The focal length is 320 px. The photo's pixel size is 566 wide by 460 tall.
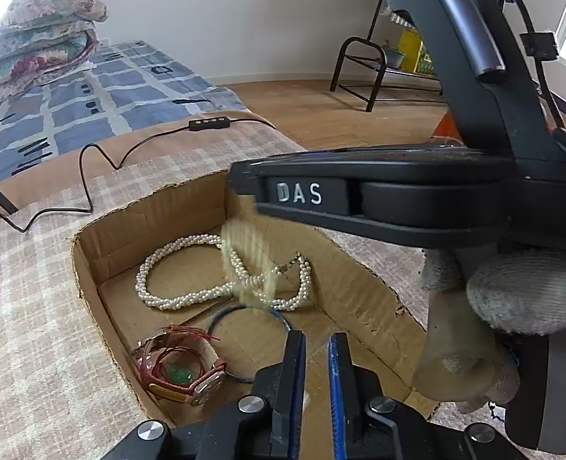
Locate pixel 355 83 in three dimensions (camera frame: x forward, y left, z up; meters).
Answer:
(1.976, -0.458, 0.989)

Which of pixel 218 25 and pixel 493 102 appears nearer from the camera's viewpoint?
pixel 493 102

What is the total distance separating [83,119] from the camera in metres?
0.530

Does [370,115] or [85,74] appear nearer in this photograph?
[85,74]

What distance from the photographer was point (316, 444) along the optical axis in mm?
181

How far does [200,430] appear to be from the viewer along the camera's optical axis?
67mm

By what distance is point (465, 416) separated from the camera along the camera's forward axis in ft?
0.673

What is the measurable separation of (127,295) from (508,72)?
28.0cm

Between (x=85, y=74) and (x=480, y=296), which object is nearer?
(x=480, y=296)

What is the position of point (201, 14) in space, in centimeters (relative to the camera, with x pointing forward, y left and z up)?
(127.3, 41.4, 103.6)

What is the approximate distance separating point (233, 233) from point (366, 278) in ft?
0.461

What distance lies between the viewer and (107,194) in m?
0.348

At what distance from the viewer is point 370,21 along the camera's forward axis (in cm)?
181.2

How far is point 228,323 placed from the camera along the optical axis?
0.807ft

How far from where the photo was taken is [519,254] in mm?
64

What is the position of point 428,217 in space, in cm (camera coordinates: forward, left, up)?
(6.1, -3.0, 0.3)

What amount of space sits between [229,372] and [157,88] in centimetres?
69.6

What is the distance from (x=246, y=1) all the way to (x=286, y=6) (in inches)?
9.78

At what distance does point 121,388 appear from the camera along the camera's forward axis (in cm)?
19.3

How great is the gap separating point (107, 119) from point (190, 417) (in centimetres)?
55.5

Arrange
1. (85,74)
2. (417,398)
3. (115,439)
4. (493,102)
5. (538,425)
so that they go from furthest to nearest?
(85,74)
(417,398)
(115,439)
(538,425)
(493,102)

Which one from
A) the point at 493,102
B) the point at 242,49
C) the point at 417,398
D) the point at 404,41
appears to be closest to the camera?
the point at 493,102

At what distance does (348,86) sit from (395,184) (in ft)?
6.779
